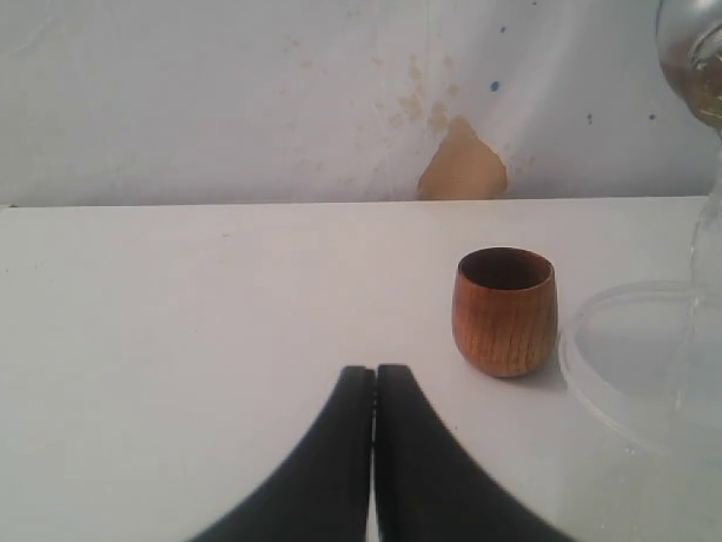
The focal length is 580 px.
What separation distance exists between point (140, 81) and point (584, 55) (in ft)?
1.600

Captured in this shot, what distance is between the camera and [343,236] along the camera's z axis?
63.0 centimetres

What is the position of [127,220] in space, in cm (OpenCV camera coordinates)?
(-27.9, -6.0, 69.8)

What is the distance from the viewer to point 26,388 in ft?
1.468

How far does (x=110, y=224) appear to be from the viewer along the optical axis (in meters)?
0.691

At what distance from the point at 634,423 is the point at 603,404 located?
0.021m

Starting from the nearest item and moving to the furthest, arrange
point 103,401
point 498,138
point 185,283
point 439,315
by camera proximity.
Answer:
point 103,401
point 439,315
point 185,283
point 498,138

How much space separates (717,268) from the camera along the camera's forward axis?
1.754 feet

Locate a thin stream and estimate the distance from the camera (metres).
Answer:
(710, 217), 0.606 metres

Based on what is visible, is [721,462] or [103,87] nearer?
[721,462]

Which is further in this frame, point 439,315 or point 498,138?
point 498,138

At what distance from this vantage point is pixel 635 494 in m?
0.341

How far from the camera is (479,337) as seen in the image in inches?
15.68

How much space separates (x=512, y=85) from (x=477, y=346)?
0.347 metres

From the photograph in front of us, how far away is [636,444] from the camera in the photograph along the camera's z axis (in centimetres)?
36.6

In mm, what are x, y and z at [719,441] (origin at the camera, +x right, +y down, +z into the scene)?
(221, 104, 365)

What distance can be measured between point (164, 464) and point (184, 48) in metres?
0.446

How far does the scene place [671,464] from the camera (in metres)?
0.355
